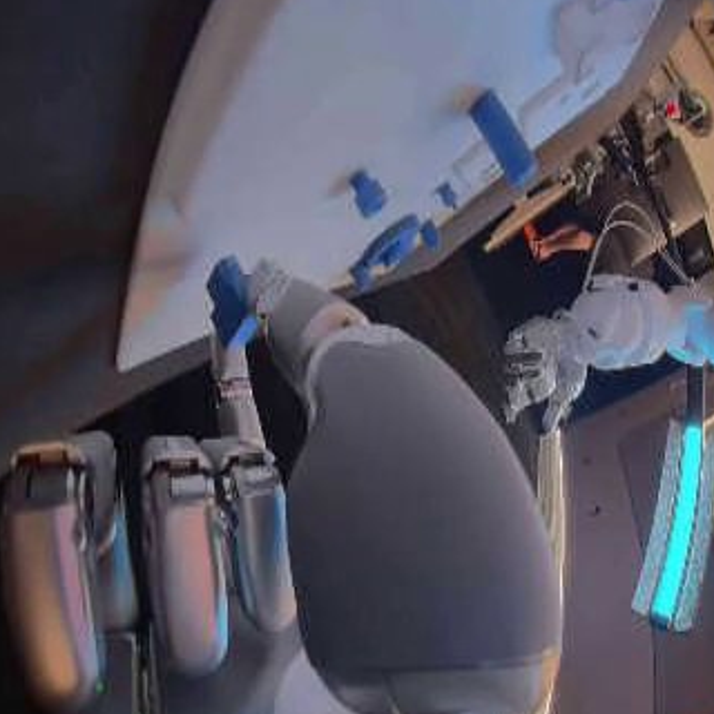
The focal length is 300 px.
Please tell me whether the spot at (324, 280) or the spot at (353, 134) is farther from the camera. That's the spot at (324, 280).
which of the spot at (491, 134) and the spot at (322, 275) does the camera see from farther away The spot at (322, 275) is more distant.
Estimate how far from the lens the spot at (36, 416) is. A rough figure will do. It's about 4in away.
Any idea how far the spot at (121, 233) is from the spot at (324, 280)? A rough figure will do. About 8in.
Guess how far the spot at (121, 233) is from the lens. A rough figure will do. It's roughly 3in from the lens.
Work out how far the spot at (353, 134) is from the spot at (491, 134). A rough figure will do. Just about 3in.
